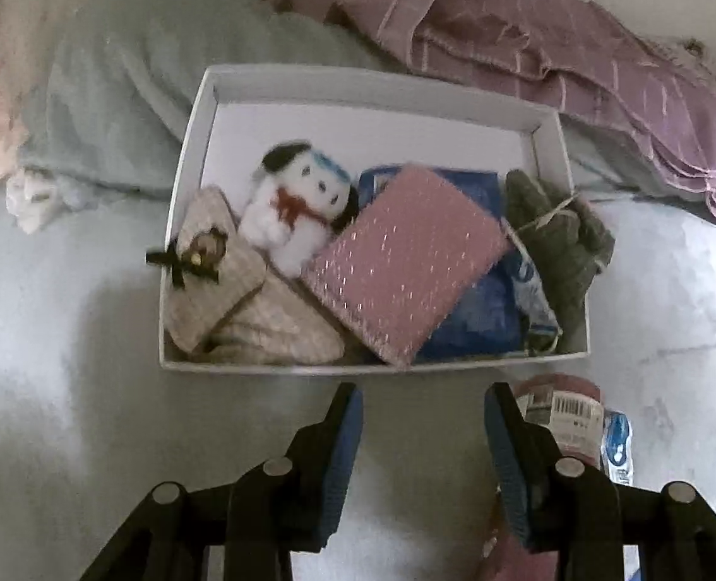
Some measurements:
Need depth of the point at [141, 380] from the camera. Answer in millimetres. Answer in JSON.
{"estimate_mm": 210}
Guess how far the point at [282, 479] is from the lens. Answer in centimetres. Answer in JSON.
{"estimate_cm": 7.6}
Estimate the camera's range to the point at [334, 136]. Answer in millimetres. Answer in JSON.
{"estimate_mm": 258}
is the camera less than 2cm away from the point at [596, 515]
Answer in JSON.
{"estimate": false}
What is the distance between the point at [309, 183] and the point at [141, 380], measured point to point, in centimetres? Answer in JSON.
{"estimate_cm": 15.8}
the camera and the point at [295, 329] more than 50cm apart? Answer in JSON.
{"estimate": false}
